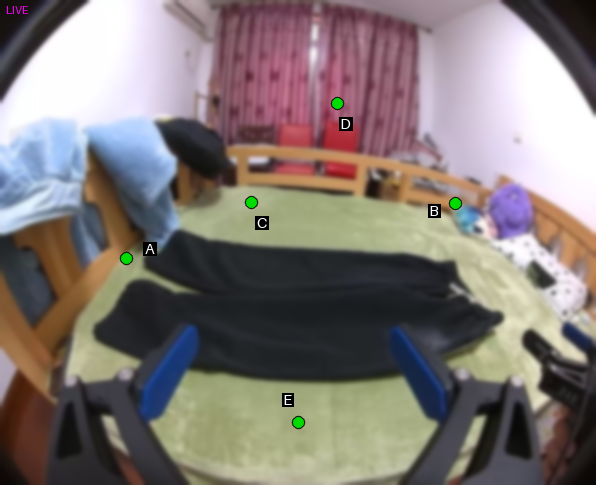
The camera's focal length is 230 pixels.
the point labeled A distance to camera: 23 in
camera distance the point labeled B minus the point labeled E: 36 in
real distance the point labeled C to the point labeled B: 50 in
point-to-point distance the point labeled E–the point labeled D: 104 in
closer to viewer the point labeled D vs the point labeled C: the point labeled C
